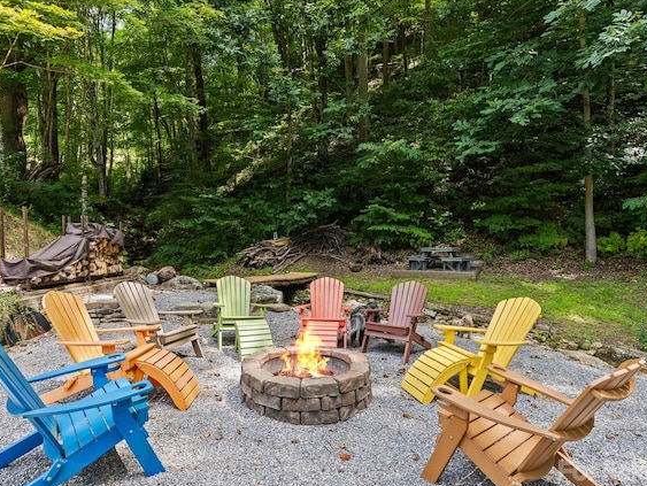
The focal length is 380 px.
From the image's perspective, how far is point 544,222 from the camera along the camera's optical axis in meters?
8.07

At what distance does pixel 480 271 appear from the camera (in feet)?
25.0

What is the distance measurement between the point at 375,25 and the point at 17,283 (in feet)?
30.5

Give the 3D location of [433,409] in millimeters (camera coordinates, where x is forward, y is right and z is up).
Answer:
(2926, 838, -1275)

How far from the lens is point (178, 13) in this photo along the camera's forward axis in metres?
8.74

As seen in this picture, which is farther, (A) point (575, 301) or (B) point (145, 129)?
(B) point (145, 129)

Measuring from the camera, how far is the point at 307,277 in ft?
23.1

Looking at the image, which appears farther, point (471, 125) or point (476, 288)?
point (471, 125)

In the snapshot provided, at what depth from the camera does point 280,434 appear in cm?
249

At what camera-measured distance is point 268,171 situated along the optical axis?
1085 cm

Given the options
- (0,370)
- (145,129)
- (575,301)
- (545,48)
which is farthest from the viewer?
(145,129)

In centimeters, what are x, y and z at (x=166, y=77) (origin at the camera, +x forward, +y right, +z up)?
(1195, -496, 519)

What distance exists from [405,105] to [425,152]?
2.70 m

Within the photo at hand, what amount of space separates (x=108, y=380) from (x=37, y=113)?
14.1 metres

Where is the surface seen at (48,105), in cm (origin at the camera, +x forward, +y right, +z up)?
(1053, -772, 387)

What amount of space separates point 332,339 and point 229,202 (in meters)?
6.73

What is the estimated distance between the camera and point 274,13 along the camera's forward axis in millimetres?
10241

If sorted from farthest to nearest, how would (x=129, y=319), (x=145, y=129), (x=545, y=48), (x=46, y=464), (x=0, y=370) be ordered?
(x=145, y=129) > (x=545, y=48) > (x=129, y=319) > (x=46, y=464) > (x=0, y=370)

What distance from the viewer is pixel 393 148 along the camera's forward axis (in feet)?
26.9

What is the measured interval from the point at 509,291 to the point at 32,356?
656cm

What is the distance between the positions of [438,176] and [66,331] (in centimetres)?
805

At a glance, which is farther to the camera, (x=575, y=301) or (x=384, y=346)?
(x=575, y=301)

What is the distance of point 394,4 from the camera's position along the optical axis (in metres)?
12.1
